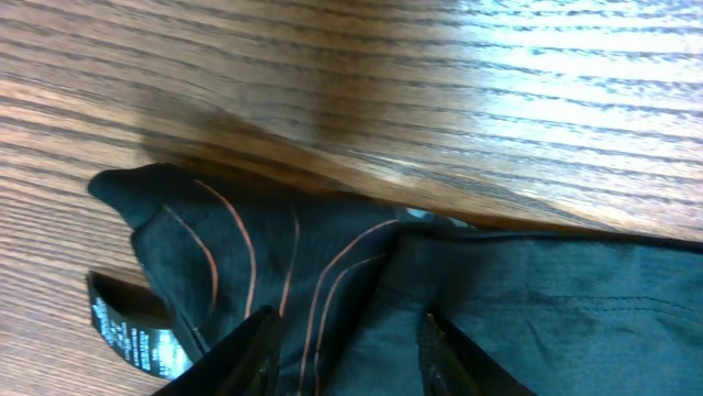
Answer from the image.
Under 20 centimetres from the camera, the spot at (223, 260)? Yes.
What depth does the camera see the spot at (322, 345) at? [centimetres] ~11.8 centimetres.
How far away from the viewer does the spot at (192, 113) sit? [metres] ~0.099 metres.
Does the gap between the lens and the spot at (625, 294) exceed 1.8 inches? Yes.
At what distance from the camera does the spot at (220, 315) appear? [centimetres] ~10.9 centimetres.
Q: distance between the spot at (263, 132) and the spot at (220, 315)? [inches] ~2.2 inches.
